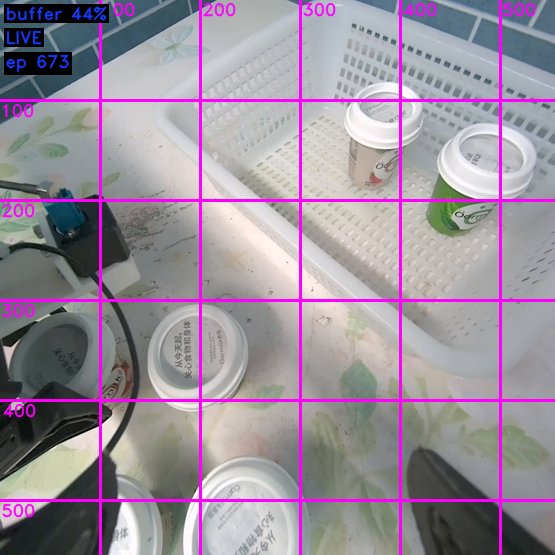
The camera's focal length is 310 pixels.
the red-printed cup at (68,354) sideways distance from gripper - left: 14.2 cm
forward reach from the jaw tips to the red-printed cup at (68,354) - 12.3 cm
